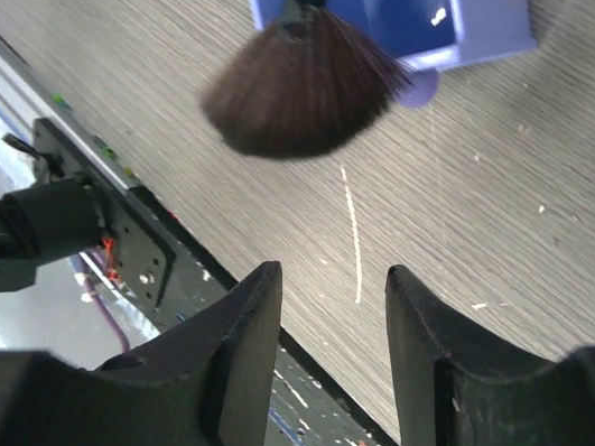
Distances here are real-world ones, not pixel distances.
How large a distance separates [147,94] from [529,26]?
10.22 inches

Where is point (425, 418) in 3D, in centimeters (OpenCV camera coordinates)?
(2.1, 3.2, 7.8)

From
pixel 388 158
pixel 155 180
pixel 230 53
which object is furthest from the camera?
pixel 155 180

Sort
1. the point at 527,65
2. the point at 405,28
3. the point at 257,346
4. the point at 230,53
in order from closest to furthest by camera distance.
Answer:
1. the point at 257,346
2. the point at 527,65
3. the point at 405,28
4. the point at 230,53

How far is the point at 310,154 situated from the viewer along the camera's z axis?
14.8 centimetres

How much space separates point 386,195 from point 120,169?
24.6cm

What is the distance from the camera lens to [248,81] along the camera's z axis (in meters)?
0.157

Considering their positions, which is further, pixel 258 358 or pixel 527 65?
pixel 527 65

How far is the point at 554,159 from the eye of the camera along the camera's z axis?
18.3 cm

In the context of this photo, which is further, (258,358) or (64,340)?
(64,340)

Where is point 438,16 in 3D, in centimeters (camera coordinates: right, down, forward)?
(5.9, -8.7, 19.7)

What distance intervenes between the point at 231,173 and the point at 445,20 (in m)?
0.165

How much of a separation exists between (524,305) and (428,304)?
129mm

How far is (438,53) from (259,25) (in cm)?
6.8

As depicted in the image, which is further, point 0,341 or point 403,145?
point 0,341

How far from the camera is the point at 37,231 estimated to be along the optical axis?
37.7 centimetres

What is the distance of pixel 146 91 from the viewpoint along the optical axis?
34.8 cm

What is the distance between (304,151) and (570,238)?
11.9 cm

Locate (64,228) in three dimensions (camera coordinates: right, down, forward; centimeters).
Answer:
(-17.9, 0.4, 39.1)

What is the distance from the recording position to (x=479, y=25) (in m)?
0.141

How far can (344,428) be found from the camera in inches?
12.28

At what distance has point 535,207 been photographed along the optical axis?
0.634ft

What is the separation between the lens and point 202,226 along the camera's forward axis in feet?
1.153
